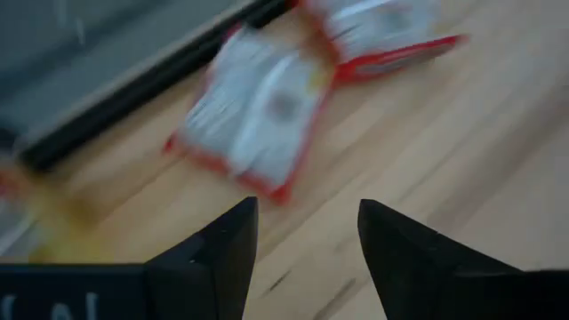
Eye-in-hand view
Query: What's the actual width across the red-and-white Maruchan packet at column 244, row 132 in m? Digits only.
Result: 0.104
